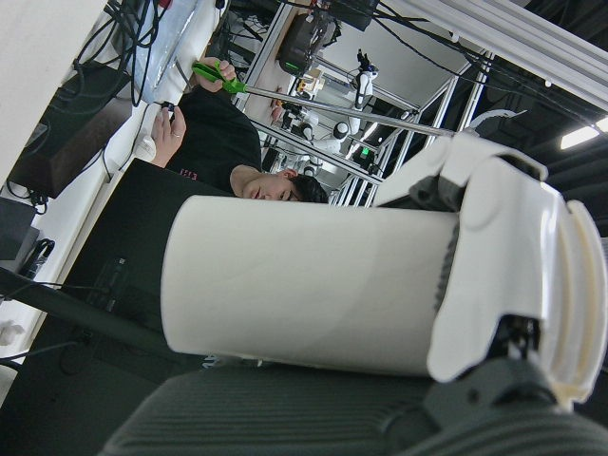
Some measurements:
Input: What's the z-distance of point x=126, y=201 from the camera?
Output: Looks like 762 mm.
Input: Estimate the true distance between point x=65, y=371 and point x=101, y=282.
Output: Straight line: 145 mm.
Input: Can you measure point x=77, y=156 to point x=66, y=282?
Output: Looks like 207 mm.
